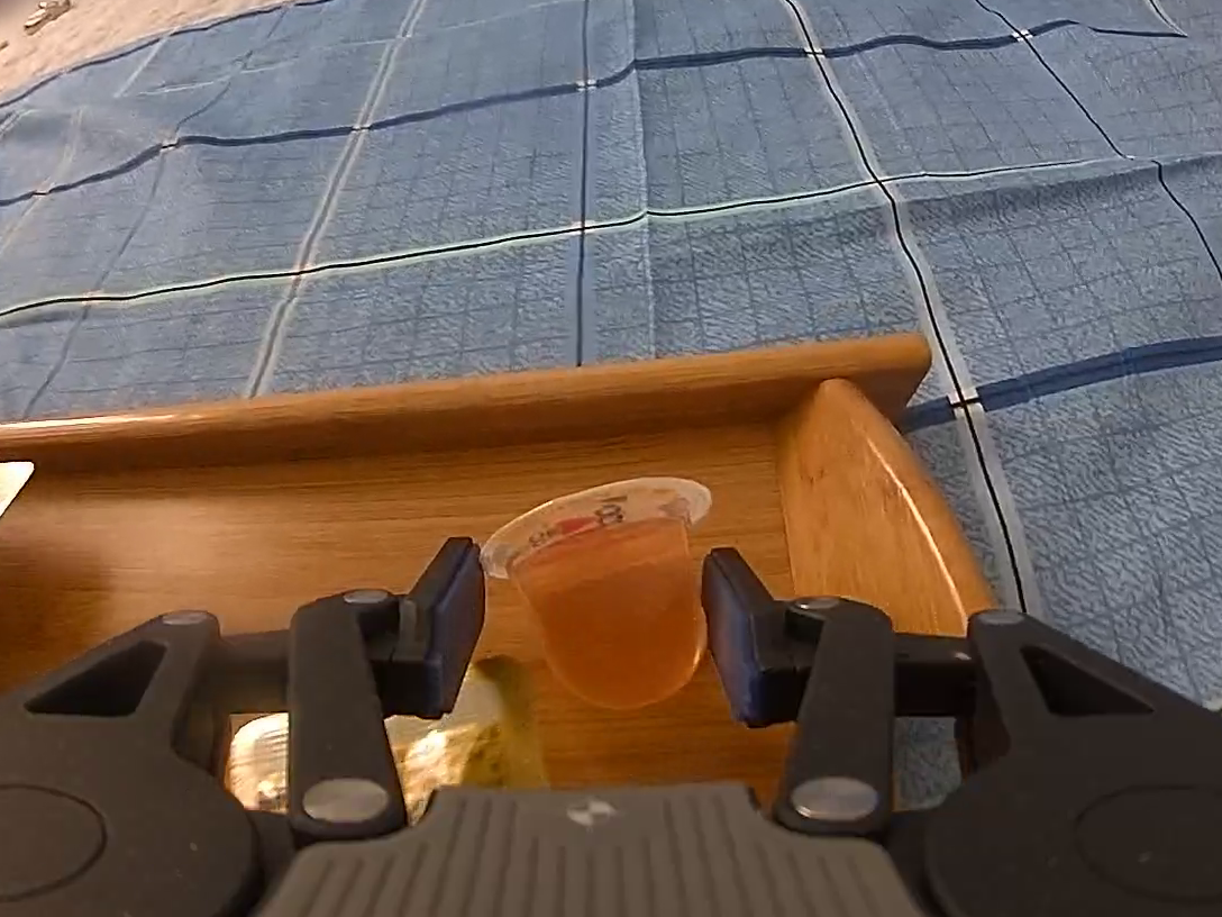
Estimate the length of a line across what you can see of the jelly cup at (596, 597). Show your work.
True size: about 3.7 cm
Edge pixels: (596, 487), (596, 704)
Size in pixels = 704 - 487 = 217 px
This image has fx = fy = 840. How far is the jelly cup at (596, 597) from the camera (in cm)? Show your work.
Distance = focal length * true size / size in pixels = 840 * 3.7 / 217 = 14.3 cm
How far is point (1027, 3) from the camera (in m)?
0.363
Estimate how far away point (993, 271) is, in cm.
24.2
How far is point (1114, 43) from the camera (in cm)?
32.2
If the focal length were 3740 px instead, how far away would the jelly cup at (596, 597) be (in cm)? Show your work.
Distance = focal length * true size / size in pixels = 3740 * 3.7 / 217 = 63.8 cm
